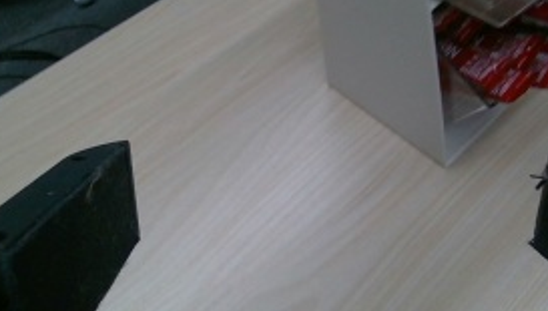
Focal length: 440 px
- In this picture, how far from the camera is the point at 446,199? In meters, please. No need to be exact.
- 0.30 m.
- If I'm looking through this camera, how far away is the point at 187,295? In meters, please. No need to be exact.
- 0.30 m.
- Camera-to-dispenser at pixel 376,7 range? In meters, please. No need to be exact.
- 0.26 m.
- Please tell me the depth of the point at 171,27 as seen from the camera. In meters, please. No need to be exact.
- 0.46 m.
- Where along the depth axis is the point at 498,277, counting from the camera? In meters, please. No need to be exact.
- 0.27 m.
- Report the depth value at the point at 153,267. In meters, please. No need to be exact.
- 0.32 m.
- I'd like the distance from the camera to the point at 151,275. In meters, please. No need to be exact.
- 0.31 m.
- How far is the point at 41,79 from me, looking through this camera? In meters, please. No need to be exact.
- 0.45 m.
